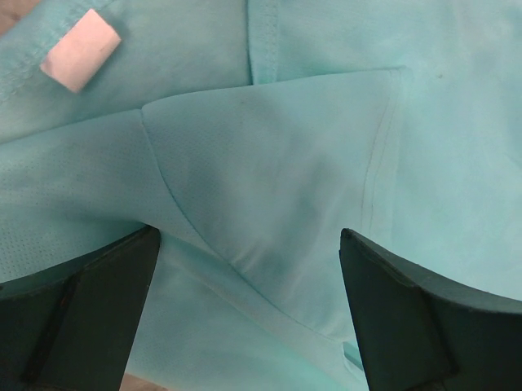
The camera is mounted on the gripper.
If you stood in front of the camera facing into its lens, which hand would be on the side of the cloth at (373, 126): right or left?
left
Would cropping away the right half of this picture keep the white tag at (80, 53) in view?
yes
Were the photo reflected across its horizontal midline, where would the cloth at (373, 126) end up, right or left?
right
